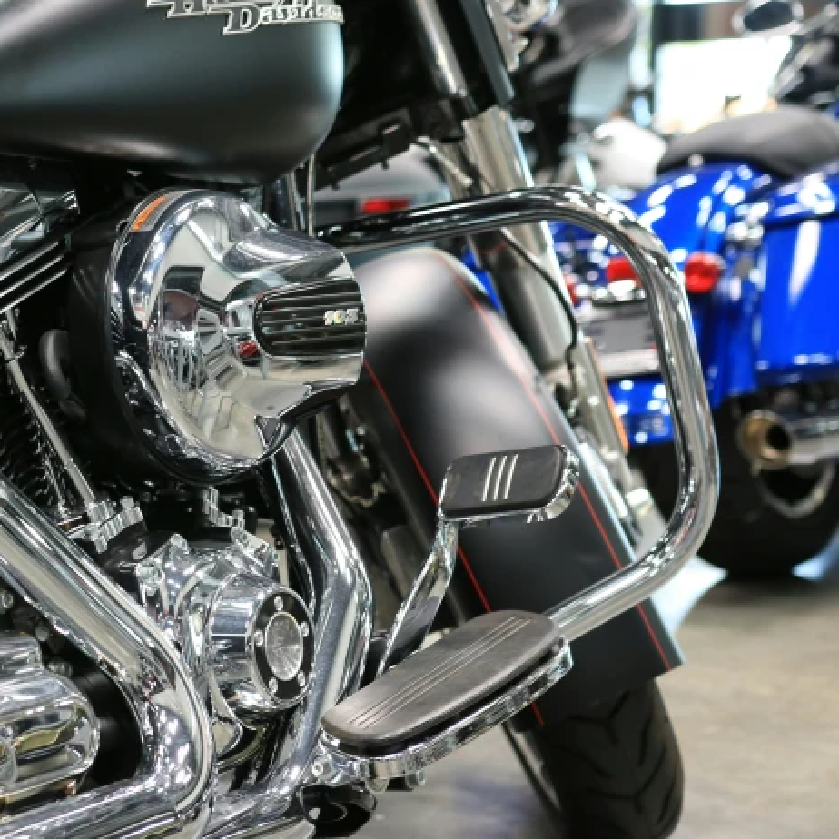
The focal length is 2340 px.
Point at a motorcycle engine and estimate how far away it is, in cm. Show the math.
Location: (129, 405)
Edge pixels: (31, 803), (162, 193)
Size in the image = √((162 − 31)² + (803 − 193)²) = 624 px
Physical size ≈ 46.0 cm
Distance from the camera = focal length × physical size ÷ size in the image = 2340 × 46.0 ÷ 624 = 172.5 cm
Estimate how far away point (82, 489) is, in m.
1.75
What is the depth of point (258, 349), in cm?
173.1
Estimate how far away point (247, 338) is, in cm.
173.0
